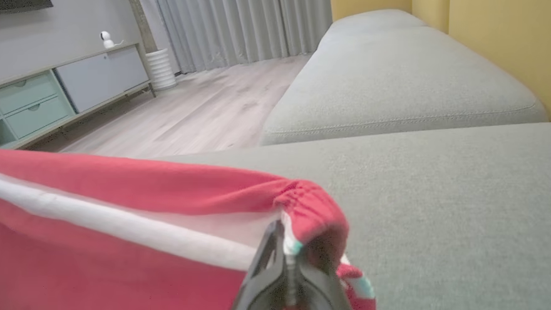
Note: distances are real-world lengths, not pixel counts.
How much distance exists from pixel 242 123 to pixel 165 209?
70.47 inches

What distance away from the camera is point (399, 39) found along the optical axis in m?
1.120

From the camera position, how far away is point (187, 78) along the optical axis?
3861 millimetres

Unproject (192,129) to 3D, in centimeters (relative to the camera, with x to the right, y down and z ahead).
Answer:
(-51.5, -15.0, 199.2)

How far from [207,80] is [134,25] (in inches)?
36.42

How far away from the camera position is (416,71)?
28.48 inches

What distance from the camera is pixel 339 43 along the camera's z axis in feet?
4.481

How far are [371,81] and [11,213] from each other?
2.239 ft

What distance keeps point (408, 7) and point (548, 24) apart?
85.67 inches

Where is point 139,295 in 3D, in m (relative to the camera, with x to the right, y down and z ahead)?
(-0.070, 0.071, 0.150)

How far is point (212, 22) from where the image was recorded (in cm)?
393.8

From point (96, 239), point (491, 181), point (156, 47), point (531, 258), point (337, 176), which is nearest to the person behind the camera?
point (96, 239)

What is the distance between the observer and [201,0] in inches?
152.06

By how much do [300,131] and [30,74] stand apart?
2.148m

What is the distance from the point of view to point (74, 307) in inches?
6.51

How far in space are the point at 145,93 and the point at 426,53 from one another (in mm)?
3142

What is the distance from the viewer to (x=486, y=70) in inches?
26.70

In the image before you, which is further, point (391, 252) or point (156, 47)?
point (156, 47)

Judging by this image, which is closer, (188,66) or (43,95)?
(43,95)

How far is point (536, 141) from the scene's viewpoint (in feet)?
1.088

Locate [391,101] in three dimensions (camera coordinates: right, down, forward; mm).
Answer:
(228, -104, 618)

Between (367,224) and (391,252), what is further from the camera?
(367,224)

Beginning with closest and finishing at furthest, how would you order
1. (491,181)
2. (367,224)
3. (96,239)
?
(96,239)
(367,224)
(491,181)
